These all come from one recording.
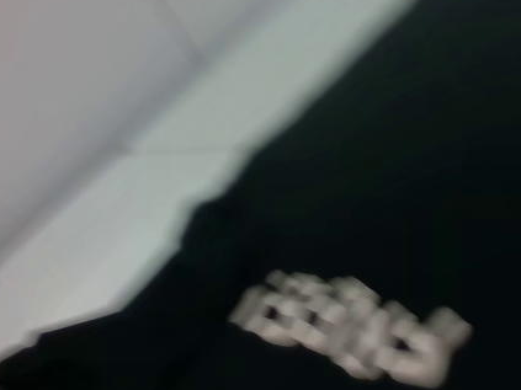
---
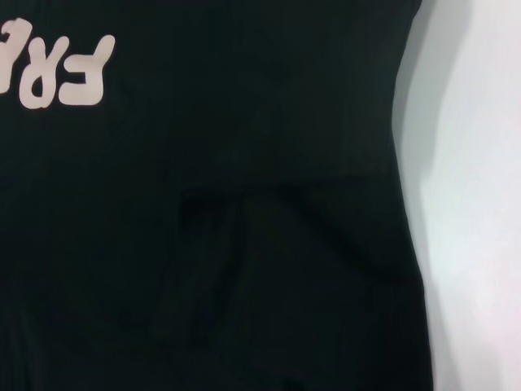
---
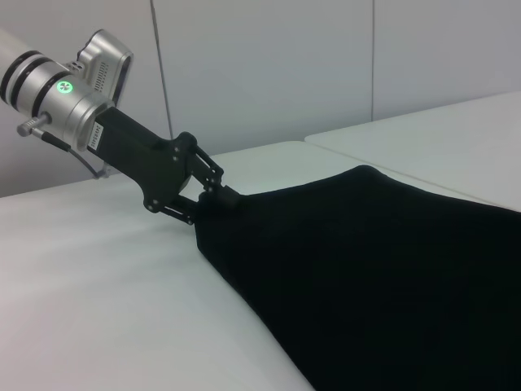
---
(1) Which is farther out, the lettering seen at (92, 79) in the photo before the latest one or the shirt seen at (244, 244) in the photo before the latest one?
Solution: the lettering
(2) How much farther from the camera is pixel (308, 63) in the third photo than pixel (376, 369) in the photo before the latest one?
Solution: 67.6 cm
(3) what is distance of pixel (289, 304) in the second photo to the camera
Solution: 22.1 cm
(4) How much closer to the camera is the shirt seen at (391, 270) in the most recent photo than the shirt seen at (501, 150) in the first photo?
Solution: 14.3 cm
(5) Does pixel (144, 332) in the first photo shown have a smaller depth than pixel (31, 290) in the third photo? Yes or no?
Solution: no
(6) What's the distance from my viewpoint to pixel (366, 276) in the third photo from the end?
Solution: 49.8 cm
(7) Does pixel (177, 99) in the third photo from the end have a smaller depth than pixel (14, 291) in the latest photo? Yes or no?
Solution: no
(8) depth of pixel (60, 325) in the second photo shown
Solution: 26.5 cm
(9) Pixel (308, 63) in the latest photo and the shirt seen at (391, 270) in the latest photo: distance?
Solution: 56.2 cm
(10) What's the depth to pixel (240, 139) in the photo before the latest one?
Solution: 25.1 cm
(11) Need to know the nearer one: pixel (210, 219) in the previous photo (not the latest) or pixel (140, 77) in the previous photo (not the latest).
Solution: pixel (210, 219) in the previous photo (not the latest)
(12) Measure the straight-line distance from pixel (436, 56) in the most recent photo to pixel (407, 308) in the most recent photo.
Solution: 75.7 cm
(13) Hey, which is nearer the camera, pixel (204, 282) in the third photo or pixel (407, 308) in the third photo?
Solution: pixel (407, 308) in the third photo
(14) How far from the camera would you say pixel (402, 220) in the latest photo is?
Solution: 48.7 cm
